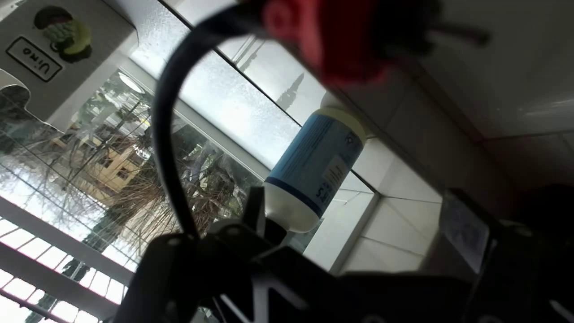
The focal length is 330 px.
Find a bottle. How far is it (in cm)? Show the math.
Pixel: (314, 170)
Edge pixels: (282, 155), (335, 192)
Apparent size = sqrt((335 - 282)^2 + (192 - 155)^2) = 65 px
Real size: about 6.3 cm
Depth = focal length * real size / apparent size = 330 * 6.3 / 65 = 32.0 cm
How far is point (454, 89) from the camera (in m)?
0.349
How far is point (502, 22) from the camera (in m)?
0.268
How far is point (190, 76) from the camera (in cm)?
50.6
